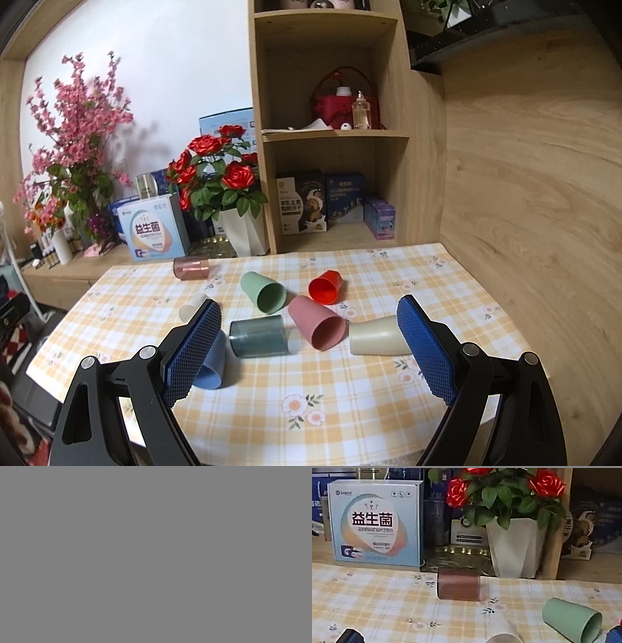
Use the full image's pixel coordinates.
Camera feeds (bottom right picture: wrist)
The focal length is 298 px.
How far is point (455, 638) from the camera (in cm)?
51.5
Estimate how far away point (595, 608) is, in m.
0.640
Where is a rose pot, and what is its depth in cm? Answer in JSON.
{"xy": [514, 547], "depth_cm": 72.9}
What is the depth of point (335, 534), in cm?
79.2
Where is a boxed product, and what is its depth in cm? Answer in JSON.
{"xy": [375, 522], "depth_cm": 78.1}
